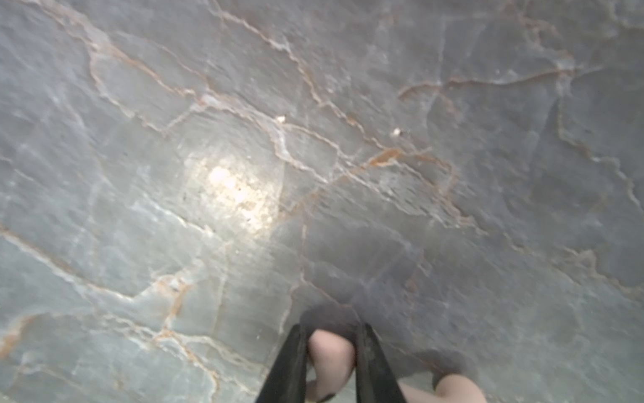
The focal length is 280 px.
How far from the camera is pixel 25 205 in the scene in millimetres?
94

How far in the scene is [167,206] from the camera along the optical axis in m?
0.091

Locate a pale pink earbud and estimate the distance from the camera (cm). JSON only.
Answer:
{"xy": [331, 357], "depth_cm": 9.5}

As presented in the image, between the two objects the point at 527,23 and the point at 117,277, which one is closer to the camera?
the point at 527,23

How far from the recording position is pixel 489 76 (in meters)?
0.074

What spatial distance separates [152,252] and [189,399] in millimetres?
55

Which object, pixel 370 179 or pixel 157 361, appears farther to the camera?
pixel 157 361

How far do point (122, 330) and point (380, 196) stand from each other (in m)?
0.101

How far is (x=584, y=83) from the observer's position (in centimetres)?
7.3

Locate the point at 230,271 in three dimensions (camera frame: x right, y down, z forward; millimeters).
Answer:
(-30, 21, 96)

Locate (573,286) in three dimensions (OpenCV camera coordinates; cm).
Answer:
(7.9, 2.5, 8.9)

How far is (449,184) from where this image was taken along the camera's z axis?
8.3 cm

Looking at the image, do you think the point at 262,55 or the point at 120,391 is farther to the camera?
the point at 120,391

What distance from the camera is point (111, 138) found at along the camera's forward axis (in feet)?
0.284

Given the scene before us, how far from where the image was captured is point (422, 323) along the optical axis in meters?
0.096

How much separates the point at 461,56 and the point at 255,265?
8.4cm

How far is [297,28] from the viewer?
75mm

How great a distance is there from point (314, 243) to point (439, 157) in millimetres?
45
